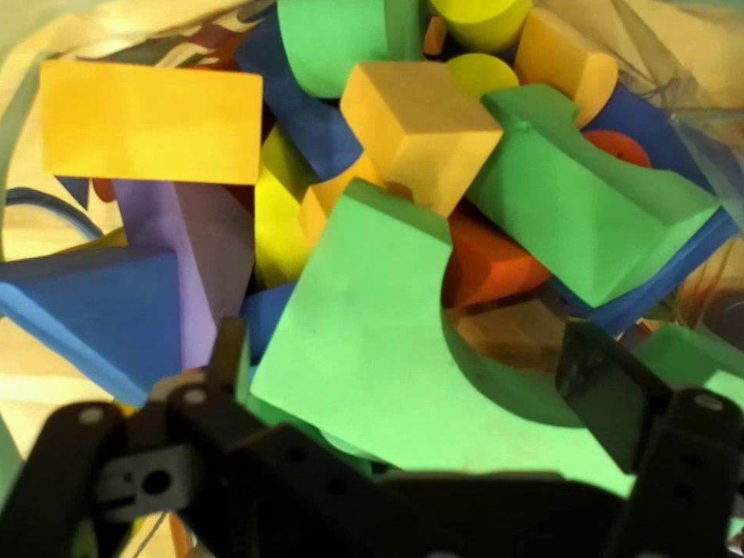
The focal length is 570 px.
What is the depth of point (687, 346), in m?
0.186
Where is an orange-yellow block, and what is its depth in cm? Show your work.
Pixel: (143, 122)
Edges: (41, 116), (260, 128)
Size in pixels = √((260 − 41)² + (128 − 116)²) = 219 px
Actual size ≈ 7.3 cm
Distance = focal length × actual size / size in pixels = 570 × 7.3 / 219 = 19.0 cm
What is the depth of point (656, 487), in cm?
8.4
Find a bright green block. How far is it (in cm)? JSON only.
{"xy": [340, 33], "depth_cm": 20.7}
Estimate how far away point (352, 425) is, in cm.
19.9
